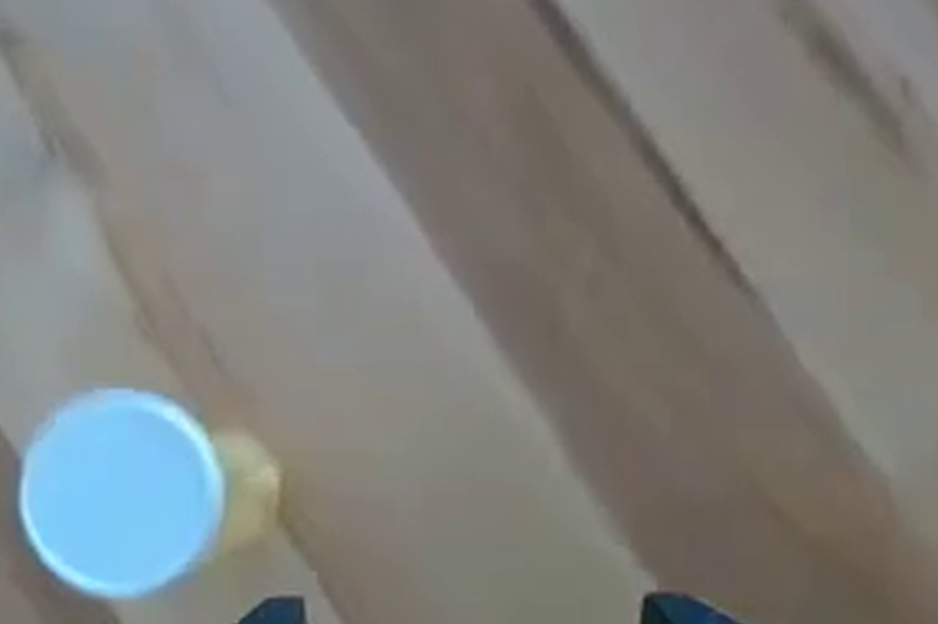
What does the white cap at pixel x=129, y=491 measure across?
roughly 2.8 cm

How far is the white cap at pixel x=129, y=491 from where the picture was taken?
roughly 14.2 cm

